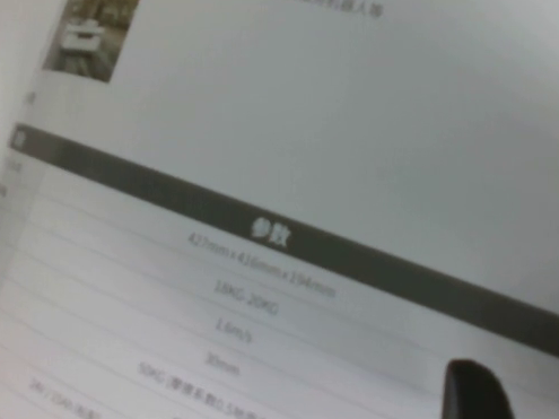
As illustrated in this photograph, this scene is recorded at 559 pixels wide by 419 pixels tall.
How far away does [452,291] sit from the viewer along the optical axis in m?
0.143

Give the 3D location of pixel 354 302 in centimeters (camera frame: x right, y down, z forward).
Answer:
(1.6, 2.0, 14.9)

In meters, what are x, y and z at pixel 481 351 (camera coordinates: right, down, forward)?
(0.042, 0.029, 0.139)

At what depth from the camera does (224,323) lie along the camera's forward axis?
0.159 m

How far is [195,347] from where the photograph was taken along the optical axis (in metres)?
0.160

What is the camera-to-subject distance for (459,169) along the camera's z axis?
148 mm

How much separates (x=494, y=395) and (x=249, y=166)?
8.5 centimetres

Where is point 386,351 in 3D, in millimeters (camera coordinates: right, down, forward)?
(23, 30, 145)

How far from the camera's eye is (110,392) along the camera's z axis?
0.546 ft

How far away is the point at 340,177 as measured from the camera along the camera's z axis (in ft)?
0.512

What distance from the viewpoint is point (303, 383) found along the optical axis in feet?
0.492

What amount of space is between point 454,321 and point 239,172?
0.061 meters

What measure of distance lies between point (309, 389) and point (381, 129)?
0.060 m

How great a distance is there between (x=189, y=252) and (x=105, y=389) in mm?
39

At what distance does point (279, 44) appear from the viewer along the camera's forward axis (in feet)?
0.555

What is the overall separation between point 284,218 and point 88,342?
0.059 metres

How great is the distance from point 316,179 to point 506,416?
0.255 feet

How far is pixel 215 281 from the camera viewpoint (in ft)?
0.530
